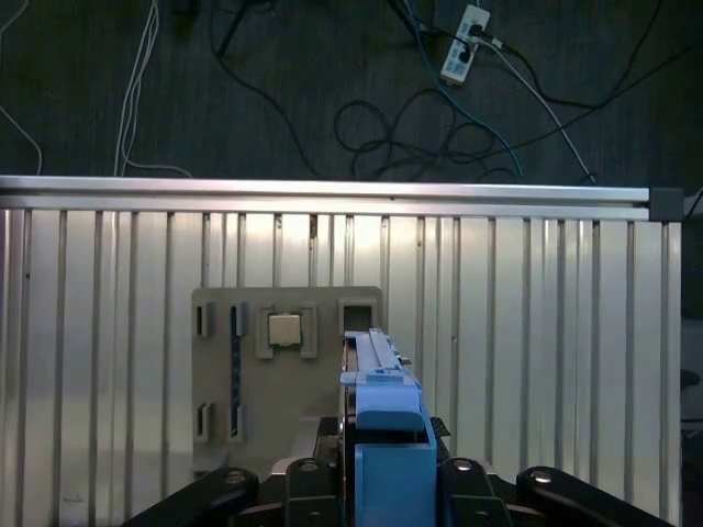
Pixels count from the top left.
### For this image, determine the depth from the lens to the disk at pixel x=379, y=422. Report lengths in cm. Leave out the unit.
11.9

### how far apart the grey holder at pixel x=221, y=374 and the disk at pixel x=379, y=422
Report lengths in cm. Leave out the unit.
39.0

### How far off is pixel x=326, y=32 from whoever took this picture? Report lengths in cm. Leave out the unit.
134.8

